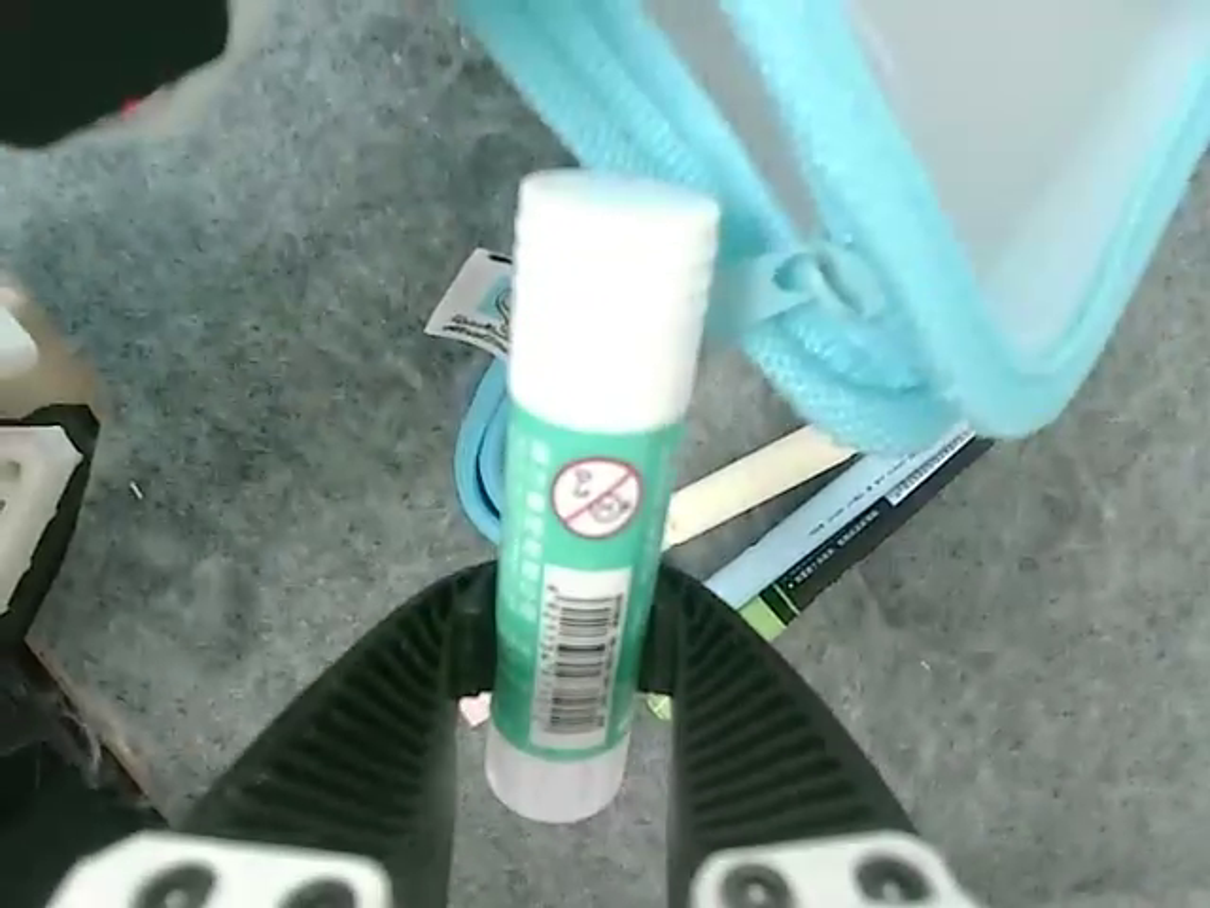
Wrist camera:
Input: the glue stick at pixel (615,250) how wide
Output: 2.0 cm.
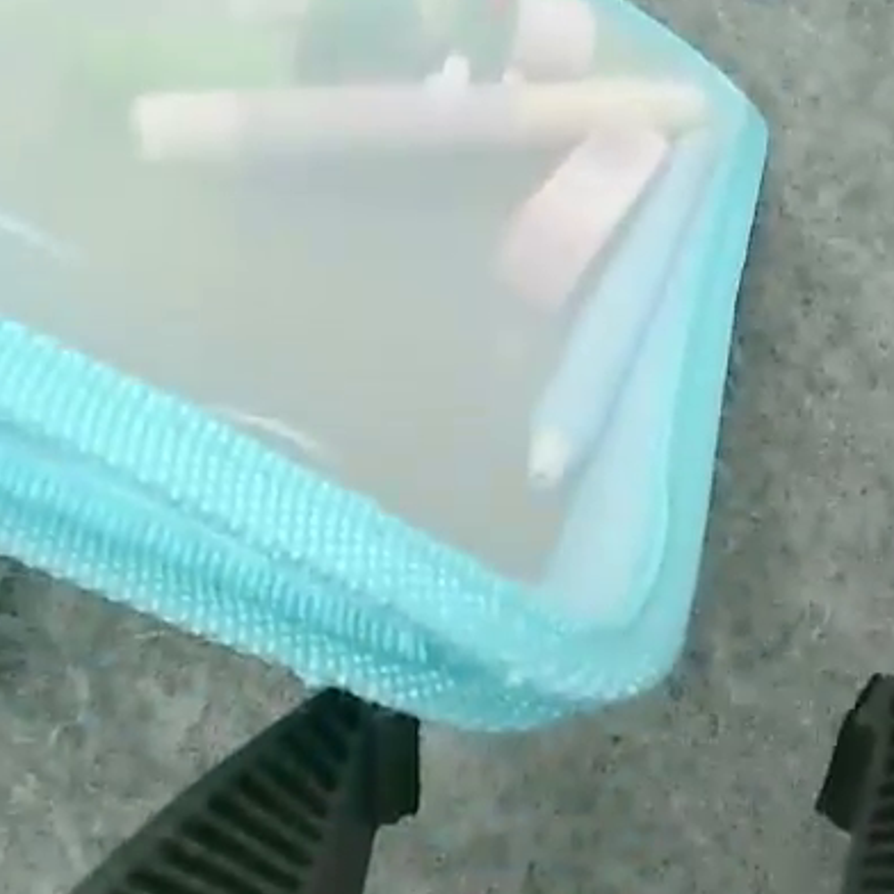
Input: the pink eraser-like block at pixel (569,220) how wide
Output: 2.0 cm.
